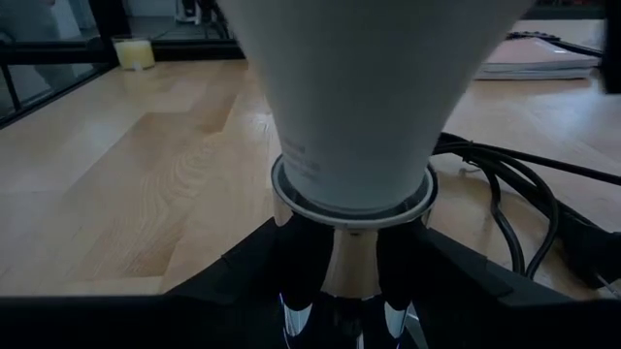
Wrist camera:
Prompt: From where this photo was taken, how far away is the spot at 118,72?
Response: 492 millimeters.

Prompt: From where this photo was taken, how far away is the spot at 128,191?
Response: 213 millimeters.

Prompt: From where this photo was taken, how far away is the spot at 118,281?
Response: 148 millimeters.

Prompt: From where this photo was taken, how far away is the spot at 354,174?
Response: 69 millimeters.

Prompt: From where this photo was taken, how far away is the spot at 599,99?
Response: 351 millimeters.

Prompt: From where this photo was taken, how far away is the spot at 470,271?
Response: 62 millimeters.

